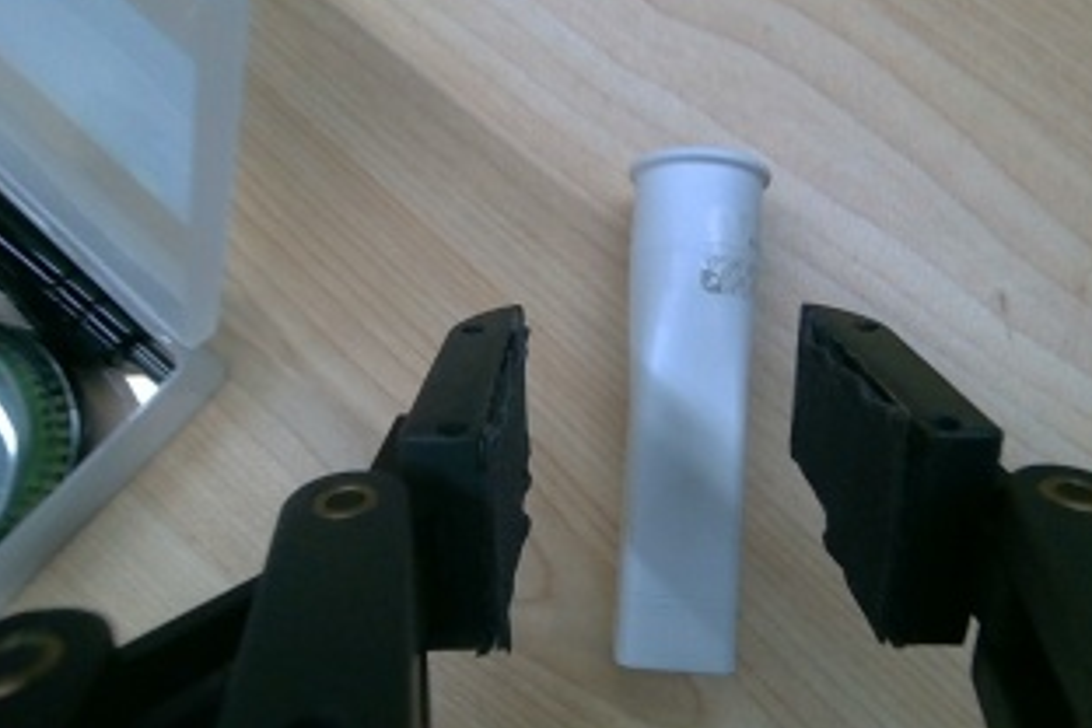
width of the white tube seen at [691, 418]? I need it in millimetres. Maybe 20 mm.
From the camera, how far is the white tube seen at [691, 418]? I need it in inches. Looks like 5.1 in.
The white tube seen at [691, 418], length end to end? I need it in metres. I make the white tube seen at [691, 418] about 0.087 m.
